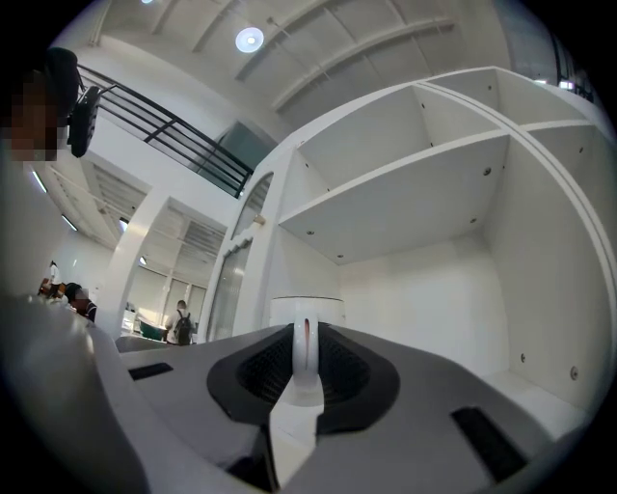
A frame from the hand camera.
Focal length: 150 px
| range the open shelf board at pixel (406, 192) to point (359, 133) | 32 cm |
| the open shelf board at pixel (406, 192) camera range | 18 cm |
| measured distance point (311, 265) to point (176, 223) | 279 cm |
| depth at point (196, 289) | 479 cm |
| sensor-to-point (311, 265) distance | 33 cm |
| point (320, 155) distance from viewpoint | 44 cm |
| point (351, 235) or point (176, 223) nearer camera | point (351, 235) |
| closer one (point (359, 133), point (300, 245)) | point (300, 245) |
